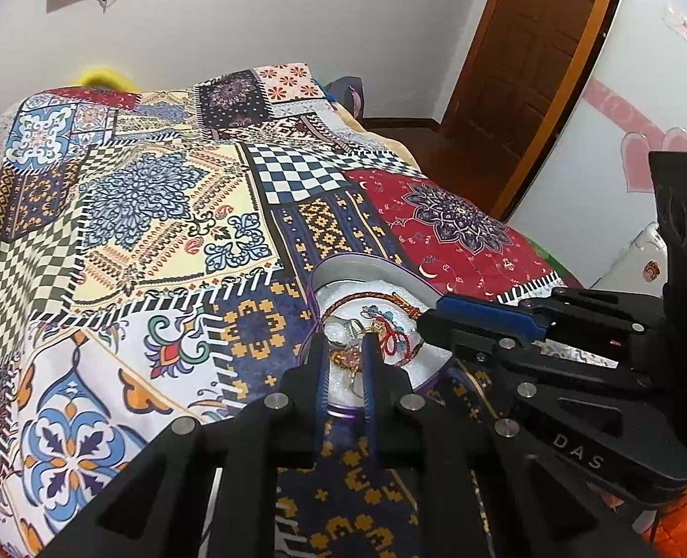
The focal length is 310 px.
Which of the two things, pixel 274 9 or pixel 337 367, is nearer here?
pixel 337 367

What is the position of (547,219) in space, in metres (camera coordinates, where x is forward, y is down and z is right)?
(0.976, -0.221, 0.787)

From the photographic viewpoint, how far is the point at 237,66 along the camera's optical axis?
3.431ft

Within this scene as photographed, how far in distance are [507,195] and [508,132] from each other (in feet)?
2.48

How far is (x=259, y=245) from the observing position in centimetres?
22.8

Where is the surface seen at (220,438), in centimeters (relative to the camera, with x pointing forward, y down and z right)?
(6.6, 4.1, -3.1)

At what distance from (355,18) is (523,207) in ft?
3.95

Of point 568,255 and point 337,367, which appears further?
point 568,255

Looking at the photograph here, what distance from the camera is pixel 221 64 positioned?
0.99 metres

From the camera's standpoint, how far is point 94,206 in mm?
211

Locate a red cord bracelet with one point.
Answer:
[390, 339]

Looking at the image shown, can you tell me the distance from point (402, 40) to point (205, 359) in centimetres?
184.8

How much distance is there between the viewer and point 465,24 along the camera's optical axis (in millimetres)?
1345

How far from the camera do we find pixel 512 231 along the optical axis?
29.7cm

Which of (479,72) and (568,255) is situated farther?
(479,72)

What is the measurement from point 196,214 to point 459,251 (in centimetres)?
22.5

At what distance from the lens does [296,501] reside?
123 mm

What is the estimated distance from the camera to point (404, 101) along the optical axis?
172.0 cm
